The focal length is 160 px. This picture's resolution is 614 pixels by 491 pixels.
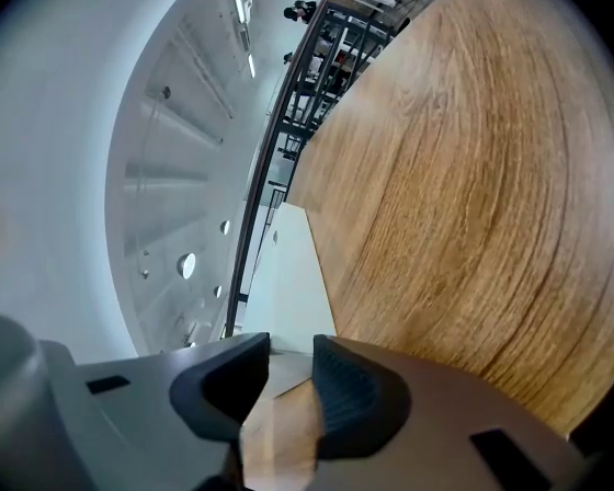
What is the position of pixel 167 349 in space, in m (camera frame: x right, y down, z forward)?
(-4.291, 3.209, 3.548)

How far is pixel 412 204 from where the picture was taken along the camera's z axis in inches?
3.67

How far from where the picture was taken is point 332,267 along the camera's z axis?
0.177 metres

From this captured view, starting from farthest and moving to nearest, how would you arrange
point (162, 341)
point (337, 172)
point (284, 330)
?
point (162, 341) → point (337, 172) → point (284, 330)

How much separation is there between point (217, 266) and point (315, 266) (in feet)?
24.056

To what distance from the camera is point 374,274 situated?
113 mm

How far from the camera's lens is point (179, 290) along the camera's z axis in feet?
14.782

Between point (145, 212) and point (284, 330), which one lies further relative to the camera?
point (145, 212)

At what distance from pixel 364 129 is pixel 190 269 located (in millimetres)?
3584

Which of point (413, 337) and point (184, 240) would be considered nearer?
point (413, 337)

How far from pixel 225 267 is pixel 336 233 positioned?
759.5 centimetres

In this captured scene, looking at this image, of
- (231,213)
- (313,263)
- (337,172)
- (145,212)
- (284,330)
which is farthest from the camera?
(231,213)

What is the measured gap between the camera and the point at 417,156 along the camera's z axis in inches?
3.71

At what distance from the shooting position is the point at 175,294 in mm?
4322

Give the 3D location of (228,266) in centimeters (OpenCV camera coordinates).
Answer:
(-349.8, 94.4, 685.9)

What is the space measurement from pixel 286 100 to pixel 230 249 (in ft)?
22.326

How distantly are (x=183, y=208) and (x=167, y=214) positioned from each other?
0.803 m

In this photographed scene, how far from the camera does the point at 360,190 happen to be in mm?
164

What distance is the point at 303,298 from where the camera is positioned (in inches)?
5.61

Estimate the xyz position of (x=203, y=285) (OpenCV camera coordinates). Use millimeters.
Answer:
(-4191, 1610, 5846)

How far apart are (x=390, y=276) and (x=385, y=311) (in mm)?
22

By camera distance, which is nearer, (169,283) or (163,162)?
(163,162)

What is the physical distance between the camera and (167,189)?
3.333m
